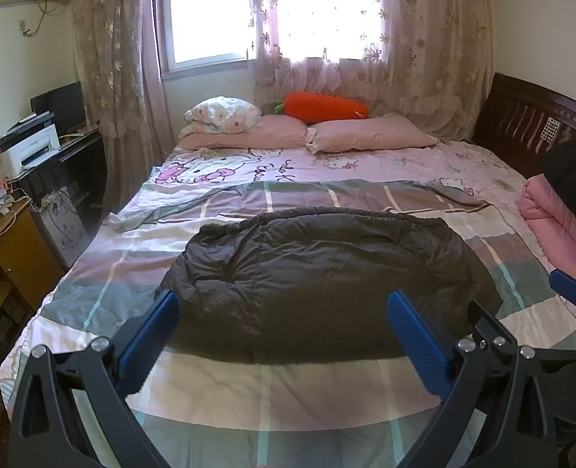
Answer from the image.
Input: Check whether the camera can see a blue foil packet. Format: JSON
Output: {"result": false}
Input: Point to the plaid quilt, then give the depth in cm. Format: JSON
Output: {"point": [266, 394], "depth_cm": 36.2}
